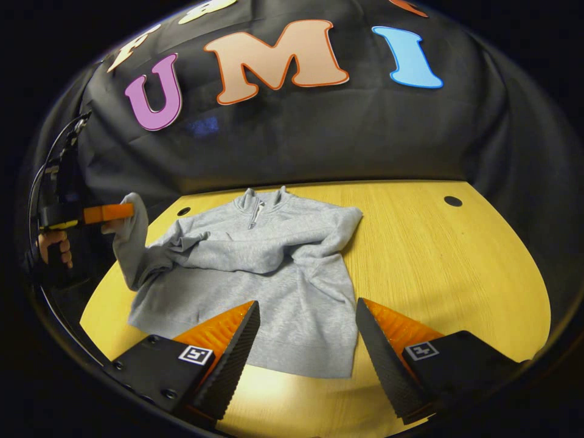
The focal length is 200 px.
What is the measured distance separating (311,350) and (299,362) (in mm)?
25

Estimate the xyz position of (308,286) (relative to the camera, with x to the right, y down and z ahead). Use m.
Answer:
(0.024, 0.118, 0.284)

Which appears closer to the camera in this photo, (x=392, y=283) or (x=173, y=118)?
(x=392, y=283)

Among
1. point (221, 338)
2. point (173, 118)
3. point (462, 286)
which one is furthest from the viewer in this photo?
point (173, 118)

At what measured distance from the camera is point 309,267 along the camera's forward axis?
11.85 inches

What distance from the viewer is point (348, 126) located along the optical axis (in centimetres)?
46.8

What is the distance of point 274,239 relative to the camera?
0.336 metres

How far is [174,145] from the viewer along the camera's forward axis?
0.540 m

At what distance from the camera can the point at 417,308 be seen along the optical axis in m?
0.213

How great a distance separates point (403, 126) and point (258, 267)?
0.548 meters

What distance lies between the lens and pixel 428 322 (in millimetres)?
186

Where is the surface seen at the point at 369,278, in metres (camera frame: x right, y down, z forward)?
(0.125, 0.109, 0.284)

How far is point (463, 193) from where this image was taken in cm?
42.8

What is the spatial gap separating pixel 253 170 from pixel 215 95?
0.311 m

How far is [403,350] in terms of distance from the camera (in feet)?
0.205

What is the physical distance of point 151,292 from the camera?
1.009ft

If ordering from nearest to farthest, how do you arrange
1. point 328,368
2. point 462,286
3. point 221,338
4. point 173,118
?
point 221,338, point 328,368, point 462,286, point 173,118

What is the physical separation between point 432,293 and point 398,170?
447mm

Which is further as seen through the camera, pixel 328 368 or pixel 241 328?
pixel 328 368

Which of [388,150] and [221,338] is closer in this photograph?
[221,338]

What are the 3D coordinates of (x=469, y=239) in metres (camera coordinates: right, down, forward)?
(0.376, 0.048, 0.284)

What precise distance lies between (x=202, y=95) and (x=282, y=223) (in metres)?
0.481

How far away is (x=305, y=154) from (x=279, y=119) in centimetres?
14.2
